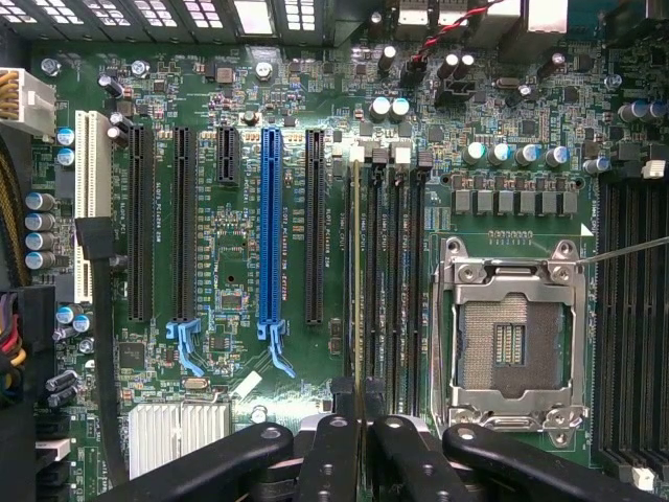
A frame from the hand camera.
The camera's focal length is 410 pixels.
For this image, determine the depth of the surface at (407, 468). In cm, please. Digits only. 8.7
Depth to the surface at (107, 454), please. In cm, please. Digits only. 19.2
How far does the camera sit from the surface at (24, 50)? In cm, please. Digits only. 19.3
